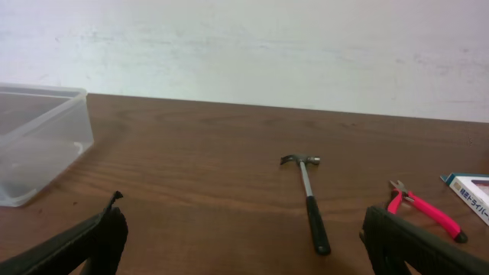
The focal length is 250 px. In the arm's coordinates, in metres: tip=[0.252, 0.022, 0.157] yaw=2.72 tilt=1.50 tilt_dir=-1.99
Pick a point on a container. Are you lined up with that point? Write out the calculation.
Container: pixel (46, 137)
Spot straight below the gripper: below the image
Offset right in the image ≈ -0.261 m
Offset up in the image ≈ 0.218 m
Image right, in the arm's axes = (cos(yaw), sin(yaw)) = (cos(2.72), sin(2.72)) = (-0.912, 0.409)
Image up, in the arm's axes = (-sin(yaw), cos(yaw)) = (-0.409, -0.912)
Move = offset right × image right + offset up × image up = -0.261 × (-0.912, 0.409) + 0.218 × (-0.409, -0.912) = (0.149, -0.306) m
New position = tip + move = (0.252, 0.022) + (0.149, -0.306) = (0.401, -0.284) m
Length of the move = √(0.149² + (-0.306)²) = 0.340 m
Lined up (within 0.02 m)? 0.340 ≥ 0.02, so no
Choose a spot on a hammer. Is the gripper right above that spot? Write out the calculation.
Hammer: pixel (302, 160)
Spot straight below the gripper: below the image
Offset right in the image ≈ 0.100 m
Offset up in the image ≈ 0.276 m
Image right, in the arm's axes = (cos(yaw), sin(yaw)) = (cos(2.72), sin(2.72)) = (-0.912, 0.409)
Image up, in the arm's axes = (-sin(yaw), cos(yaw)) = (-0.409, -0.912)
Move = offset right × image right + offset up × image up = 0.100 × (-0.912, 0.409) + 0.276 × (-0.409, -0.912) = (-0.204, -0.211) m
New position = tip + move = (0.252, 0.022) + (-0.204, -0.211) = (0.048, -0.189) m
Length of the move = √((-0.204)² + (-0.211)²) = 0.293 m
Lined up (within 0.02 m)? 0.293 ≥ 0.02, so no
